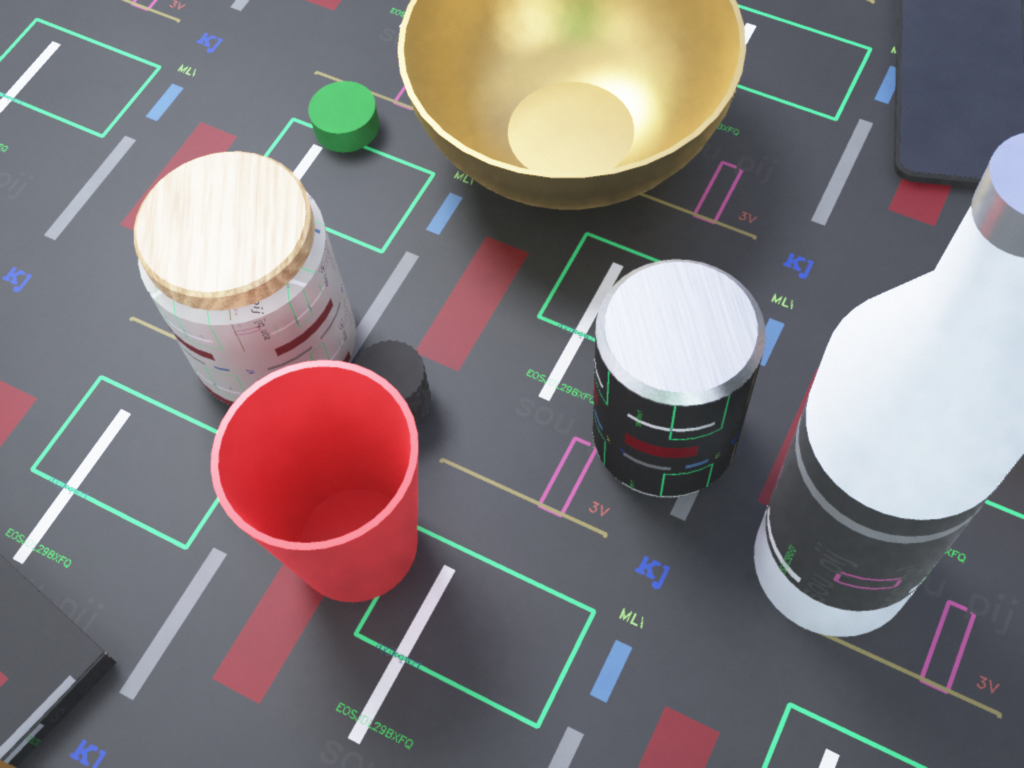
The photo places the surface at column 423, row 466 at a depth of 24 in.
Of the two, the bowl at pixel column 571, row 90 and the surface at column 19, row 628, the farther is the bowl at pixel column 571, row 90.
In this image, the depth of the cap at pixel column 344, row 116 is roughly 28 in.
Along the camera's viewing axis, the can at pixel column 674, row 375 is 20 in out.
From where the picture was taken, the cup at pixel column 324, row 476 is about 23 in away.
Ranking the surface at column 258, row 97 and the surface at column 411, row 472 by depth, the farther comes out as the surface at column 258, row 97.
